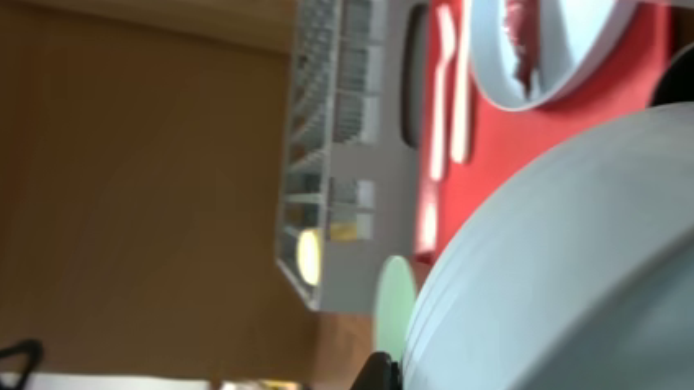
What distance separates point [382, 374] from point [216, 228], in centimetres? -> I get 104.9 centimeters.
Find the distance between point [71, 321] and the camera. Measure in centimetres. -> 104.4 centimeters from the camera.
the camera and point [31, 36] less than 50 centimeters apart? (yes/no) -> No.
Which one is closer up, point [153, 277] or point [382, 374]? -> The closer one is point [382, 374].
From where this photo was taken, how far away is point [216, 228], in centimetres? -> Approximately 109.6 centimeters.
